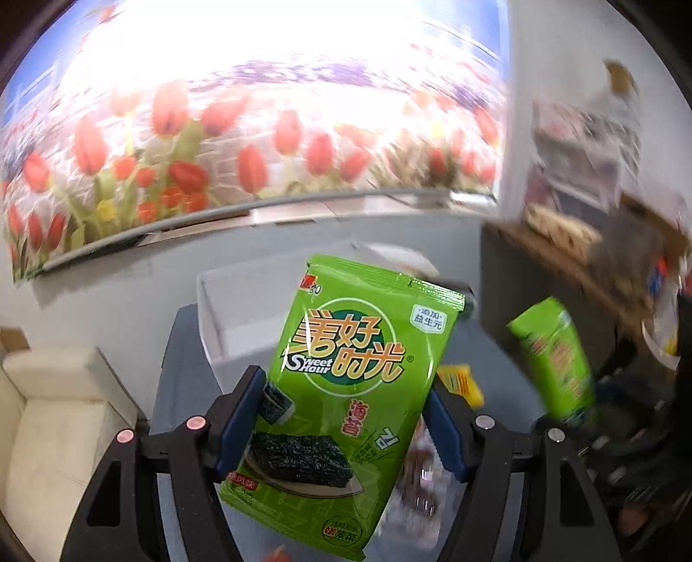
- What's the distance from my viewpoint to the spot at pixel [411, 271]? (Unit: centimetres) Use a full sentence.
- From where the picture was taken, the spot at pixel [411, 271] is about 47.4 centimetres away.
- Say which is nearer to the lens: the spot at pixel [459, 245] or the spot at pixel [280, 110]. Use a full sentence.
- In this photo, of the spot at pixel [459, 245] and the spot at pixel [280, 110], the one closer to the camera is the spot at pixel [280, 110].
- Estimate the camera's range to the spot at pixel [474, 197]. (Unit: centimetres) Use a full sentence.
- Measured from the camera, the spot at pixel [474, 197] is 74.5 centimetres away.
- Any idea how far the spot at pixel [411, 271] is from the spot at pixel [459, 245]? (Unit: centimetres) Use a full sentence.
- The distance separating the spot at pixel [411, 271] and the spot at pixel [459, 245] is roughly 36.2 centimetres.
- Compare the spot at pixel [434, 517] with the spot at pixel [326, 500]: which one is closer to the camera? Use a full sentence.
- The nearer to the camera, of the spot at pixel [434, 517] and the spot at pixel [326, 500], is the spot at pixel [326, 500].
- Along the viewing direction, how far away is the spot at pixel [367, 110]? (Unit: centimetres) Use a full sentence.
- The camera sees the spot at pixel [367, 110] at a depth of 47.2 centimetres.
